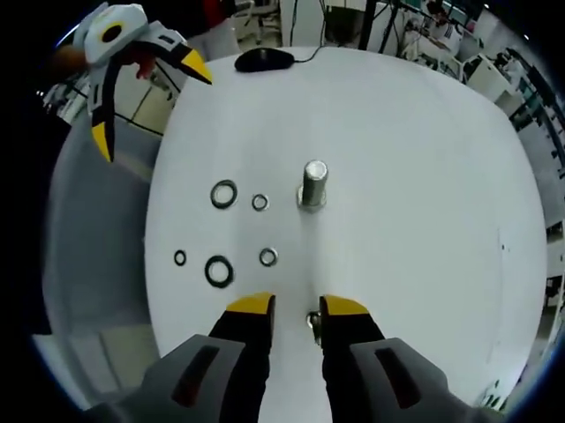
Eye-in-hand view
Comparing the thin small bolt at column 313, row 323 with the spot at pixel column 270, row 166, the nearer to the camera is the thin small bolt at column 313, row 323.
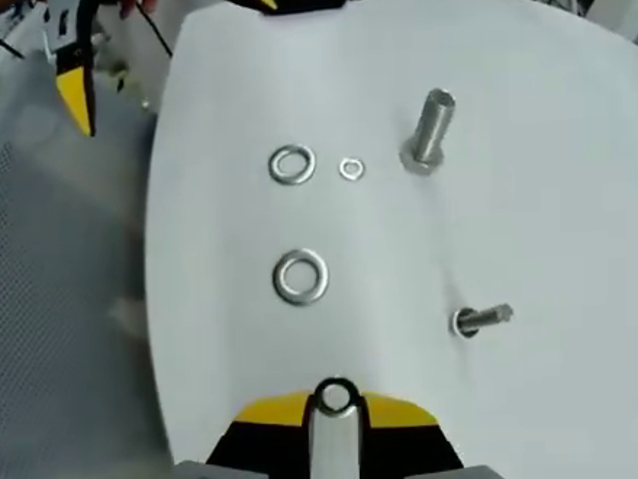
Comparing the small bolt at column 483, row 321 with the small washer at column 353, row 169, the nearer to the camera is the small bolt.
